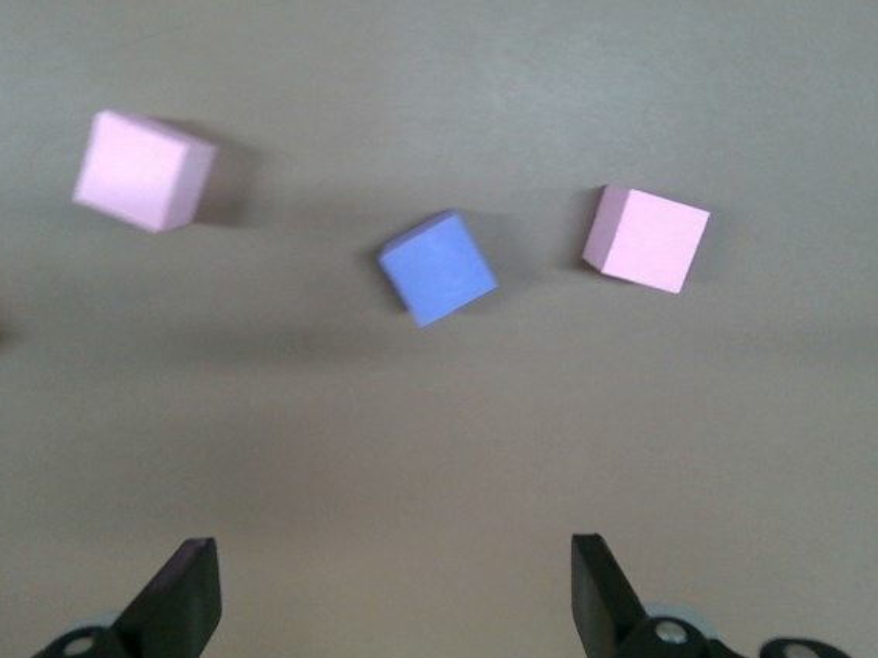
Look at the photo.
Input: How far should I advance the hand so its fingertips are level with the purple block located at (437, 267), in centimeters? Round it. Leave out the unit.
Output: 26
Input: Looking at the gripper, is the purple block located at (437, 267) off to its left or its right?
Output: right
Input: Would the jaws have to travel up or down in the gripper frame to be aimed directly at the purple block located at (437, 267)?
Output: up
